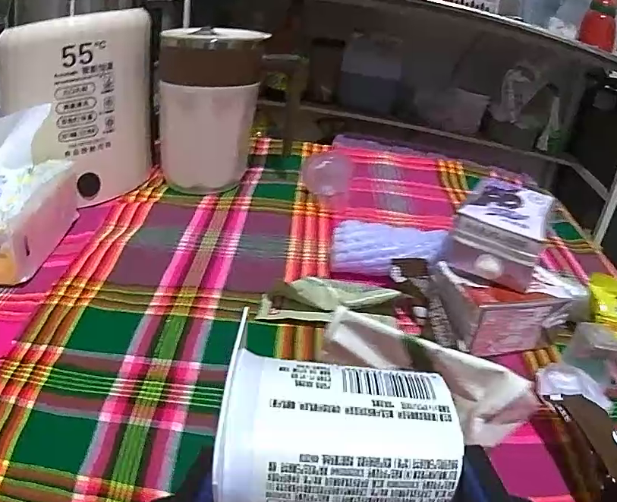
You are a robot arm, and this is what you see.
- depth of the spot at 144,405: 0.192 m
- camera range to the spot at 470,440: 0.164 m
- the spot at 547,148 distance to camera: 1.166 m
